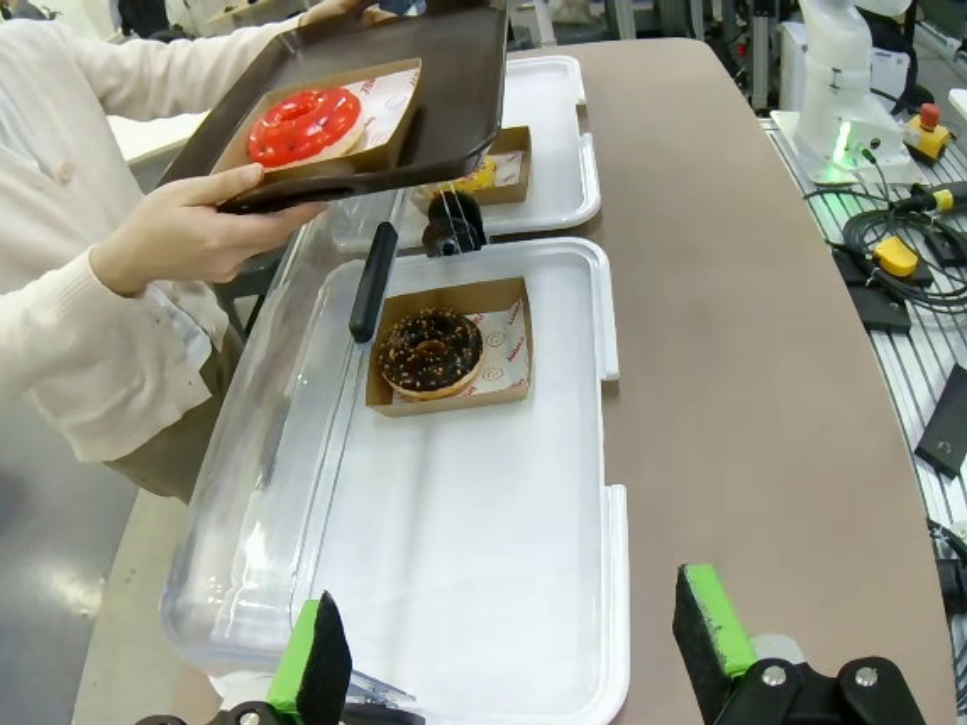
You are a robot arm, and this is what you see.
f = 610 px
Prompt: Is the red donut located at (312, 126) farther from the right or left edge of the photo?
Response: right

Prompt: Which side of centre, left or right, is the only one the red donut located at (312, 126) is present in?
Response: left

